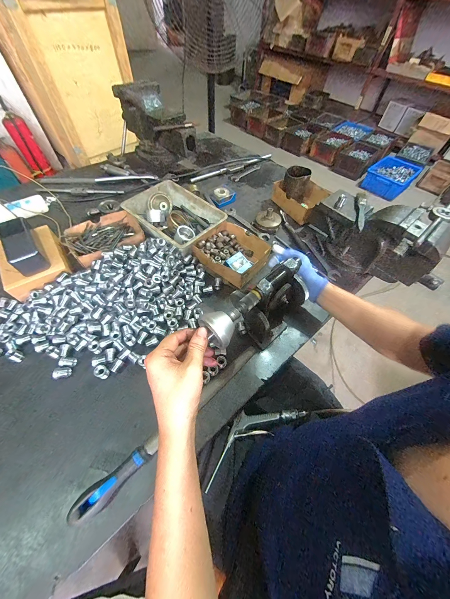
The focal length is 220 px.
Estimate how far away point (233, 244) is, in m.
0.552
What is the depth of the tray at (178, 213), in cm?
61.6
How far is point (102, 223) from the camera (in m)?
0.559
